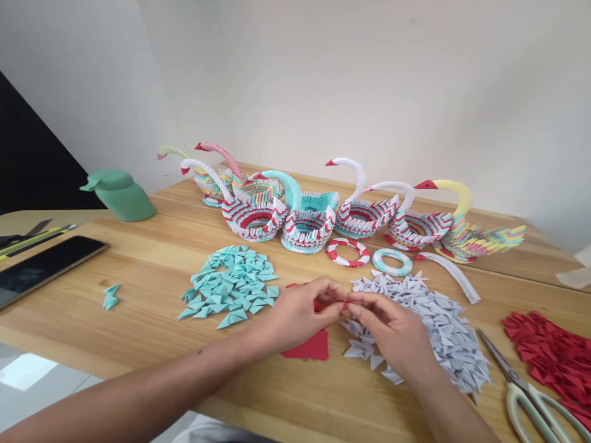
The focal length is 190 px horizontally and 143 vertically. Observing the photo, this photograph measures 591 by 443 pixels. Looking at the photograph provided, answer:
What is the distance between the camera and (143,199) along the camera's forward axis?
0.454m

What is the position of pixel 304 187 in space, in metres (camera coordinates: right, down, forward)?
(0.036, -0.183, 0.779)

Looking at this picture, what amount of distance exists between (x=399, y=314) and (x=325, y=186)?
659 mm

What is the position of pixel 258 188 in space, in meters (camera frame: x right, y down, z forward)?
(-0.103, -0.120, 0.539)

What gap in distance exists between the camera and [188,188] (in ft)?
2.066

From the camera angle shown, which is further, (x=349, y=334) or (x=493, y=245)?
(x=493, y=245)

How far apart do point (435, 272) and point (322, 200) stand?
1.119ft

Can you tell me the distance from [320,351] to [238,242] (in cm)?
29.8

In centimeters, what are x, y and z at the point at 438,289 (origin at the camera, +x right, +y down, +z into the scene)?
(29.0, 18.1, 37.8)

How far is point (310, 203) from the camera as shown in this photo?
1.734 feet

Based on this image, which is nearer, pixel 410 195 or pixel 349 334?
pixel 349 334

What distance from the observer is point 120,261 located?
0.374 meters

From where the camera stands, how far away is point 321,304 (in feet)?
0.933

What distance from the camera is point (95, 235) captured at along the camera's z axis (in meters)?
0.425

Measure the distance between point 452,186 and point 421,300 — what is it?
0.302 meters

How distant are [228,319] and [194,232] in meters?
0.266

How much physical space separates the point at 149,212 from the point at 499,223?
106.4cm

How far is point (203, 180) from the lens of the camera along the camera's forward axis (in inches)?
19.99

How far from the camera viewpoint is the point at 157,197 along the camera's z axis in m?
0.559

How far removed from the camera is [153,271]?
1.180 ft
